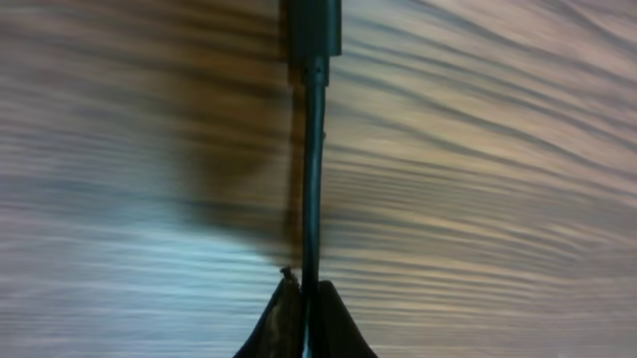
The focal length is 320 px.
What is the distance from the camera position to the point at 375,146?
0.097 meters

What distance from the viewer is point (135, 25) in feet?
0.237

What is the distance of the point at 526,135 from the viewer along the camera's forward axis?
0.107m

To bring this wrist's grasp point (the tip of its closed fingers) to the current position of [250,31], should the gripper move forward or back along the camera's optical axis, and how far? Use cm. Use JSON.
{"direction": "back", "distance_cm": 1.7}

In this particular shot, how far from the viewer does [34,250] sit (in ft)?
0.290

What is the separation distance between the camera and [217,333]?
0.114m

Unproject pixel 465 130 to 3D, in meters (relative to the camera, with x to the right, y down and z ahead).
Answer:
(0.047, -0.015, 0.101)

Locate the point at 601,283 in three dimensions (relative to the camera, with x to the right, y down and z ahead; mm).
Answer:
(134, 50, 150)

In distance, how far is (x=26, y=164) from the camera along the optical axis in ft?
0.260

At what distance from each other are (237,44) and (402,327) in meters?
0.123

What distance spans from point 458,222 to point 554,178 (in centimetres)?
3.9

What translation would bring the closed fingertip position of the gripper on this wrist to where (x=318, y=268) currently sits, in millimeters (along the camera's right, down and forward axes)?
(1, -6, 7)

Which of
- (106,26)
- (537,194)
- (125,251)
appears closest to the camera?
(106,26)

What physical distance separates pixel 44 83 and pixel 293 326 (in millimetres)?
78

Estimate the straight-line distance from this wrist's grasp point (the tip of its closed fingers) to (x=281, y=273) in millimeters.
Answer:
18

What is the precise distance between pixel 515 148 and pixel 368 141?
0.173ft

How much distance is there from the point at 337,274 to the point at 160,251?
5.9cm

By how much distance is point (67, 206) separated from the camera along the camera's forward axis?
0.281 ft

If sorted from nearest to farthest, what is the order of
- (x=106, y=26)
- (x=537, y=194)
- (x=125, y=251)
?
(x=106, y=26) → (x=125, y=251) → (x=537, y=194)

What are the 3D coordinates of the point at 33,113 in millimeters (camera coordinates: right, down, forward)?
(-67, -15, 75)

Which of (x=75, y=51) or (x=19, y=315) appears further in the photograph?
(x=19, y=315)

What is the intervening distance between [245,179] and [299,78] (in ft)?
0.105

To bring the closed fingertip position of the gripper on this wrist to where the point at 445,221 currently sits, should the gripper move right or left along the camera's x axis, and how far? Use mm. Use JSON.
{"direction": "right", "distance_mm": 46}

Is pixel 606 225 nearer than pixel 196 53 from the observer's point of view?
No

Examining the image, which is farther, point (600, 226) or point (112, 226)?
point (600, 226)

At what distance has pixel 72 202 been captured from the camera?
0.280 feet

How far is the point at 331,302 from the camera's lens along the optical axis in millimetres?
76
